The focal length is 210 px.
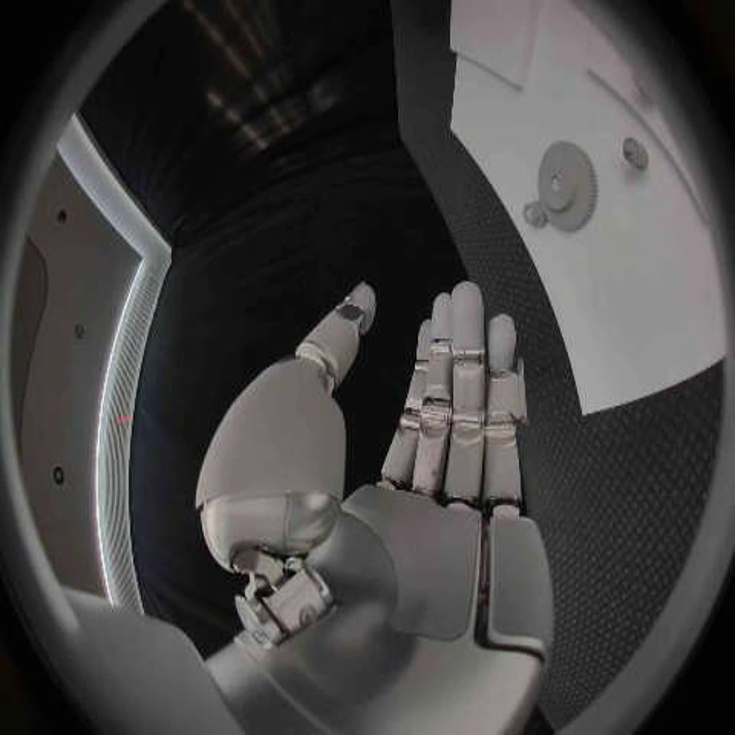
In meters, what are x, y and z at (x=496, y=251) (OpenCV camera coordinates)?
(0.174, -0.128, 0.237)

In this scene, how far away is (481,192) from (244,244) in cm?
117.7

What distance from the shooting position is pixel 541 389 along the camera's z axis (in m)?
0.193

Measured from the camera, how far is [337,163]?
101.1 centimetres

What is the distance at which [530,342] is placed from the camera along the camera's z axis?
0.204m

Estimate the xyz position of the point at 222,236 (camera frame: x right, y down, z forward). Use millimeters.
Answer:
(-928, -669, 1025)

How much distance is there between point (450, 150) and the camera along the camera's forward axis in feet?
0.870

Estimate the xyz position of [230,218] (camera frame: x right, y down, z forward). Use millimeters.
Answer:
(-920, -797, 1061)

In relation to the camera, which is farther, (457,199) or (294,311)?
(294,311)

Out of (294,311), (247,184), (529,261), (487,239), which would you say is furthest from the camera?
(247,184)

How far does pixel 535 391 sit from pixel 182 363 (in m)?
1.292

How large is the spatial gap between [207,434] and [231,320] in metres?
0.413

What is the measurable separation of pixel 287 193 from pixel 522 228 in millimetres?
1275

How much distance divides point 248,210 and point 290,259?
0.594 m

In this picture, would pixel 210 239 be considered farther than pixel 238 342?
Yes

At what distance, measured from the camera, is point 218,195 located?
1.023 m

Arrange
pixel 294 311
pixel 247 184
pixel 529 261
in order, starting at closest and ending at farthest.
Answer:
pixel 529 261
pixel 294 311
pixel 247 184

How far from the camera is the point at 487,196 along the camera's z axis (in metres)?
0.218

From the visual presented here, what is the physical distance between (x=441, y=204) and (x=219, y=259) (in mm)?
1211

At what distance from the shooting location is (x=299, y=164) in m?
1.046

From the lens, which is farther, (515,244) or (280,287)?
(280,287)

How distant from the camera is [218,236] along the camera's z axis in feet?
3.405

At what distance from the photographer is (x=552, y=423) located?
177 millimetres
